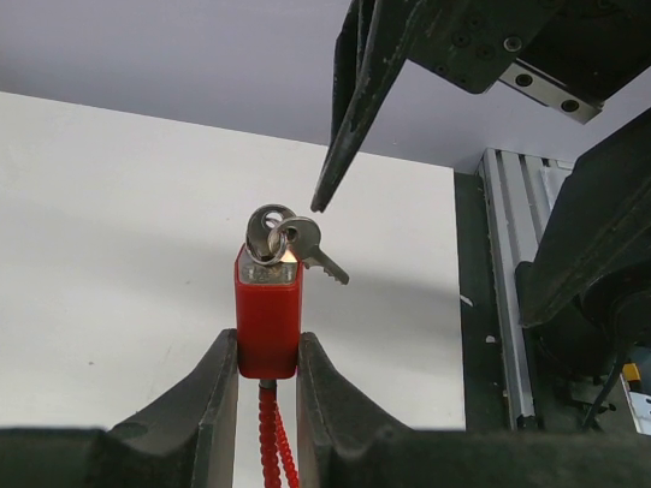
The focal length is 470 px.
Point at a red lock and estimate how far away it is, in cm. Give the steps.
Location: (268, 291)
Opposite edges: (236, 312), (300, 314)
Span in pixels = sqrt((300 - 236)^2 + (314 - 312)^2) = 64 px
Physical span ≈ 1.7 cm
Distance from the camera = focal length * physical span / span in pixels = 470 * 1.7 / 64 = 12.5 cm
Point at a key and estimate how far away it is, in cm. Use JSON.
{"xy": [303, 233], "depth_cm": 13.0}
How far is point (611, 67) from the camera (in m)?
0.167
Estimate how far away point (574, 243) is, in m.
0.145
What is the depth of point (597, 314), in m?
0.317
